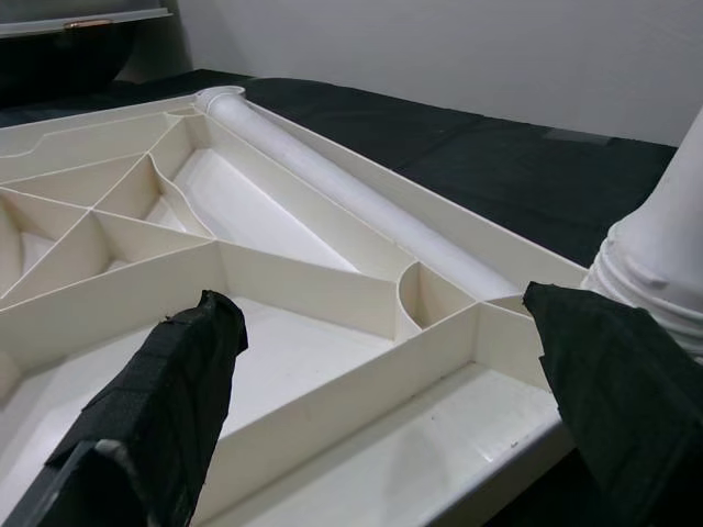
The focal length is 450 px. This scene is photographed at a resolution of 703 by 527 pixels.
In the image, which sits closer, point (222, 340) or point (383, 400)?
point (222, 340)

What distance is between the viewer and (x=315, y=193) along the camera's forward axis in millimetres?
292

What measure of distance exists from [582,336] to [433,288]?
0.445ft

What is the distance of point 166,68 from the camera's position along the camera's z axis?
0.858 metres

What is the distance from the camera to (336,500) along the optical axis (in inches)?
6.05

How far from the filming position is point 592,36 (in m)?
0.451

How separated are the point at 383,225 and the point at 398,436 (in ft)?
0.424

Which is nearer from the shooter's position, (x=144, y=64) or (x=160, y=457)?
(x=160, y=457)

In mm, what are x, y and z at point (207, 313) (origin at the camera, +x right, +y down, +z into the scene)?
(-30, 10, 89)

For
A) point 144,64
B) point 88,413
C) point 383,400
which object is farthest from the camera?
point 144,64

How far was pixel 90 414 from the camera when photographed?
0.202 ft

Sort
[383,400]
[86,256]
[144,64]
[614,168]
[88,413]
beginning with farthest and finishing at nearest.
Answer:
[144,64] → [614,168] → [86,256] → [383,400] → [88,413]

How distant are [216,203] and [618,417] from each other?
0.311 m

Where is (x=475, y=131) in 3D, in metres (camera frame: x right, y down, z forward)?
(0.133, -0.148, 0.510)

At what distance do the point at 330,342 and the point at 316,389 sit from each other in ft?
0.217

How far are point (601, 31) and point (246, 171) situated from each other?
37.2cm

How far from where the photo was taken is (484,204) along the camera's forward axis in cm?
34.4

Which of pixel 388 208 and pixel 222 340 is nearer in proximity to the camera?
pixel 222 340

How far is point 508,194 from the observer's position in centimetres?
36.5

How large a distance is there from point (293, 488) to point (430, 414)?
6.0 cm

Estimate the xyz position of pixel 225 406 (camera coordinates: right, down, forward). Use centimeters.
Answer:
(-2.6, 2.8, 8.8)

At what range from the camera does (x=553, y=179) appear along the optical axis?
1.297 feet

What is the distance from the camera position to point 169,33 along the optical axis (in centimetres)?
83.2
